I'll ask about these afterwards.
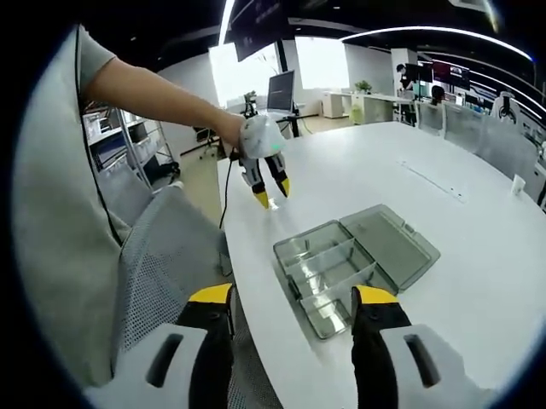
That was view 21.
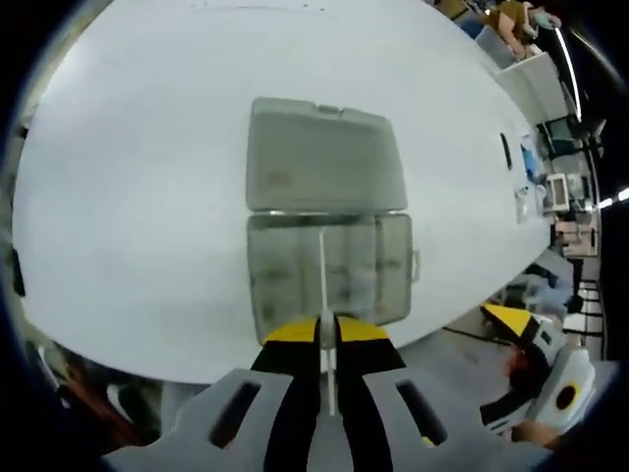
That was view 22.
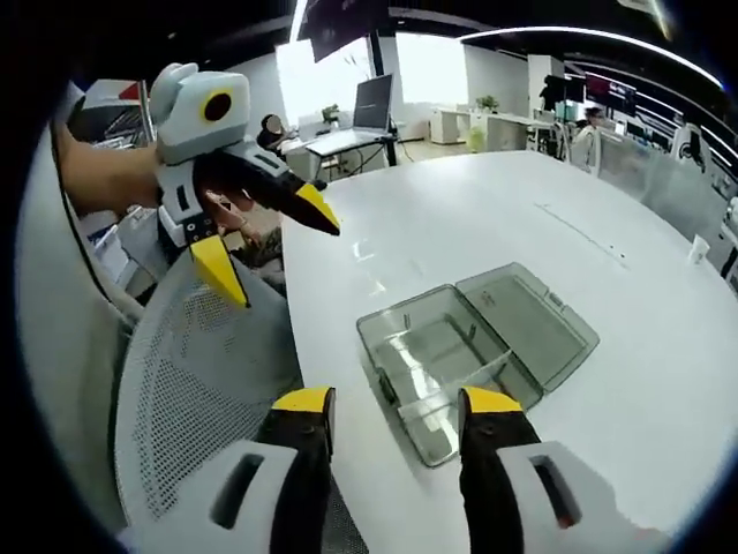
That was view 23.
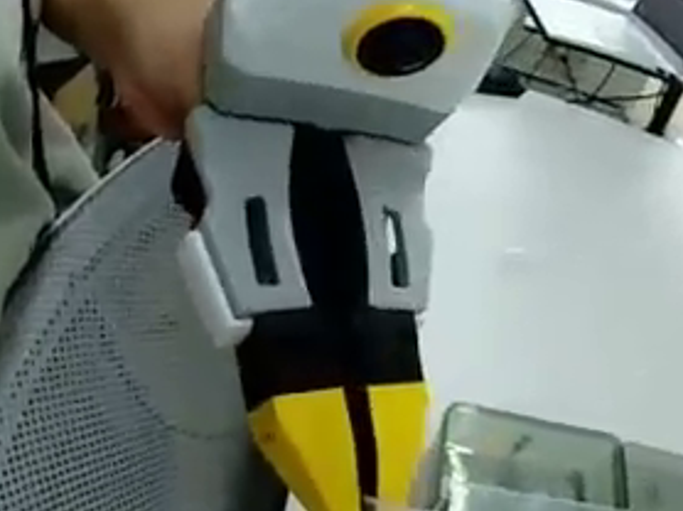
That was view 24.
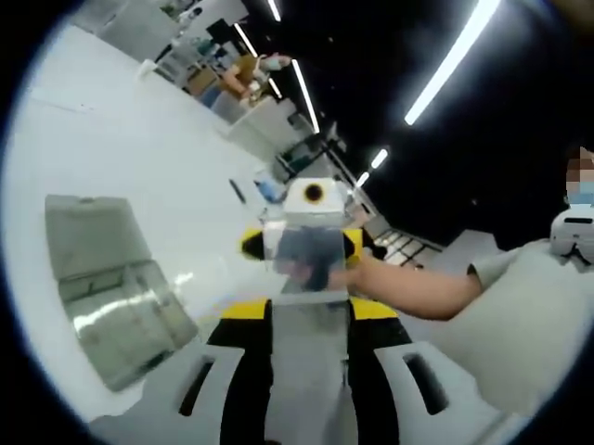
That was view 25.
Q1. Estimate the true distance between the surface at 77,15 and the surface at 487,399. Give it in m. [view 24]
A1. ~0.34 meters.

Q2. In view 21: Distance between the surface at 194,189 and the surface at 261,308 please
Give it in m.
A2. ~2.47 meters.

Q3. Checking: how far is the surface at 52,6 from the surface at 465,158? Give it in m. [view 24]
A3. ~0.46 meters.

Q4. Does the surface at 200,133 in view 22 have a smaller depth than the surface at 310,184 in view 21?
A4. Yep.

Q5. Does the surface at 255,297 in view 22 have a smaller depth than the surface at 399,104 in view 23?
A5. Yep.

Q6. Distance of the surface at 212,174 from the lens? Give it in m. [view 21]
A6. ~2.62 meters.

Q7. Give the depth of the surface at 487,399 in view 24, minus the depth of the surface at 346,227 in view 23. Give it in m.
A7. -0.14 meters.

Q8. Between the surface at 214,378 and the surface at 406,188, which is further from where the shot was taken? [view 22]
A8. The surface at 406,188.

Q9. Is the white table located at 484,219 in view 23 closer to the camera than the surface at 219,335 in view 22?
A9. Nope.

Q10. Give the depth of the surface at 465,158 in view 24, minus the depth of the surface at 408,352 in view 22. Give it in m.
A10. 0.31 meters.

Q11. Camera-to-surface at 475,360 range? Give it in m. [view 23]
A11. ~0.24 meters.

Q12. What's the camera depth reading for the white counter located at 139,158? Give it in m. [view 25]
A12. ~0.32 meters.

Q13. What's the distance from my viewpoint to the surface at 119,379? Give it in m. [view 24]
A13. ~0.25 meters.

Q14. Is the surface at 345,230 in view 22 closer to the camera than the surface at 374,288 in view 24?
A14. Nope.

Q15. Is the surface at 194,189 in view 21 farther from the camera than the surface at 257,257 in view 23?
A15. Yep.

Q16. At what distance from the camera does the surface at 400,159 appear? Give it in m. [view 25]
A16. ~4.12 meters.

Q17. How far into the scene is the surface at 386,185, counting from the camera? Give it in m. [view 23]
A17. ~0.65 meters.

